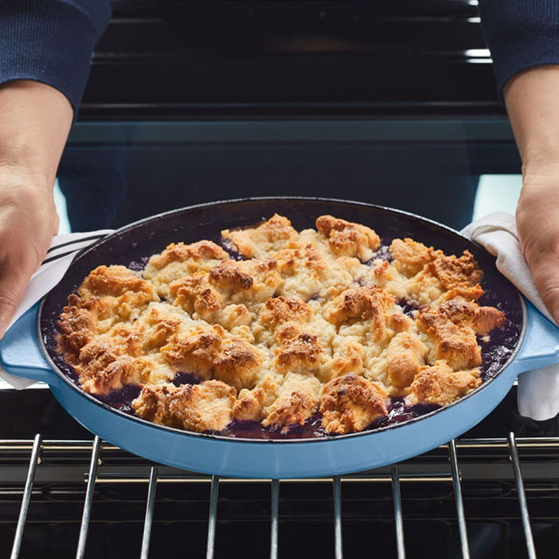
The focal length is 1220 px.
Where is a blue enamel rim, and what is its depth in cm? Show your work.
Position in the image: (281, 441)
Endpoints: (40, 337), (525, 326)
Size in pixels = sqrt((525 - 40)**2 + (337 - 326)**2) = 485 px
Physical size ~ 27.2 cm
Depth = focal length * physical size / size in pixels = 1220 * 27.2 / 485 = 68.4 cm
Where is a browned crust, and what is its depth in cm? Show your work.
Position in the image: (281, 330)
Endpoints: (57, 337), (504, 319)
Size in pixels = sqrt((504 - 57)**2 + (337 - 319)**2) = 447 px
Physical size ~ 27.8 cm
Depth = focal length * physical size / size in pixels = 1220 * 27.8 / 447 = 75.9 cm
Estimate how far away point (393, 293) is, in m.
0.794
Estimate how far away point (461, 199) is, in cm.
96.1
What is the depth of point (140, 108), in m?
1.036
